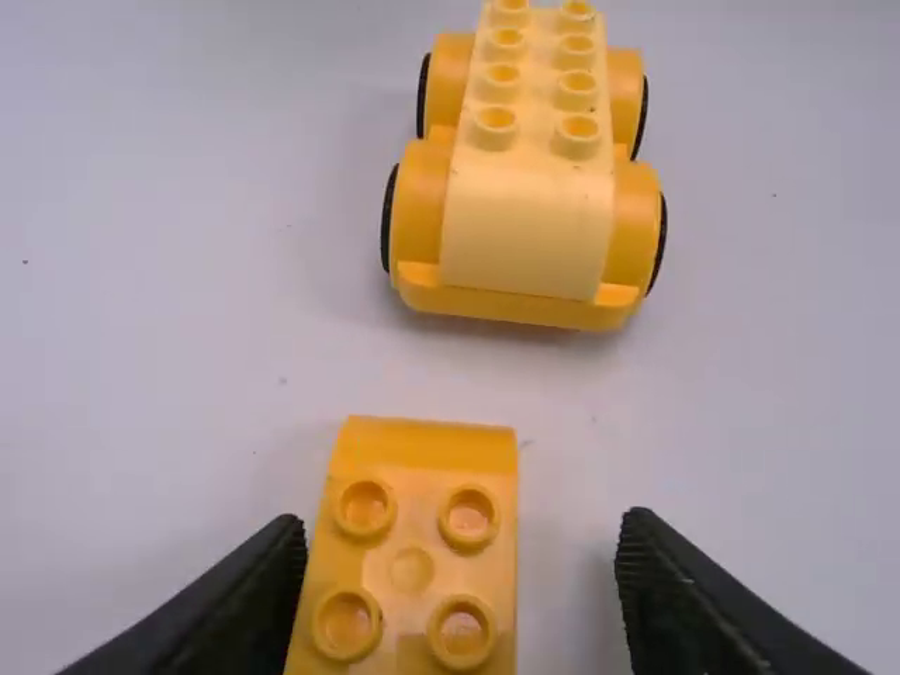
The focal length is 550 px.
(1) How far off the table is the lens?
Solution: The camera is at 108 millimetres.
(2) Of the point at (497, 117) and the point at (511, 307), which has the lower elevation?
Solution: The point at (511, 307) is lower.
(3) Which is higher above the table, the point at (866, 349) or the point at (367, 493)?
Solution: It's the point at (367, 493).
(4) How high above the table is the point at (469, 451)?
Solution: It's 22 millimetres up.
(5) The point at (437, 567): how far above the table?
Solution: Its height is 23 millimetres.
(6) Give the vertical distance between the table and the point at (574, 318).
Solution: Its height is 15 millimetres.
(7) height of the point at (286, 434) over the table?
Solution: Its height is 0 millimetres.
